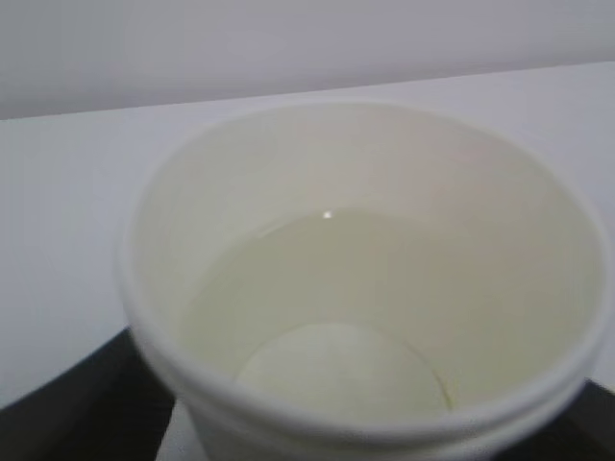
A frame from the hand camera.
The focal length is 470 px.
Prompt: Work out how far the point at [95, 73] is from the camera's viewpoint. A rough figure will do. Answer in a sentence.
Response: The camera is separated from the point at [95, 73] by 289 mm.

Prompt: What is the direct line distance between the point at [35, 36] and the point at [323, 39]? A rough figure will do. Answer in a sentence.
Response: The distance separating the point at [35, 36] and the point at [323, 39] is roughly 171 mm.

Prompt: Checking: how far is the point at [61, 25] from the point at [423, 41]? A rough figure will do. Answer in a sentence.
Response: Measured point to point, the point at [61, 25] and the point at [423, 41] are 226 mm apart.

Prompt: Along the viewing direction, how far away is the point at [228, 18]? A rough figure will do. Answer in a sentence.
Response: The point at [228, 18] has a depth from the camera of 290 mm.

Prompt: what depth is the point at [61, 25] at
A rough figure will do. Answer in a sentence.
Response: Measured from the camera, the point at [61, 25] is 272 mm away.

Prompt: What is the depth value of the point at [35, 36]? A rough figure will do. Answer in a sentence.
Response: In camera coordinates, the point at [35, 36] has a depth of 273 mm.

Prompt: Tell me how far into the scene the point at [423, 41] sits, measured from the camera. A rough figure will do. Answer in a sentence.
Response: Looking through the camera, the point at [423, 41] is about 326 mm away.

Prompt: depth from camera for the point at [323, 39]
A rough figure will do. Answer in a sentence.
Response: From the viewpoint of this photo, the point at [323, 39] is 310 mm away.

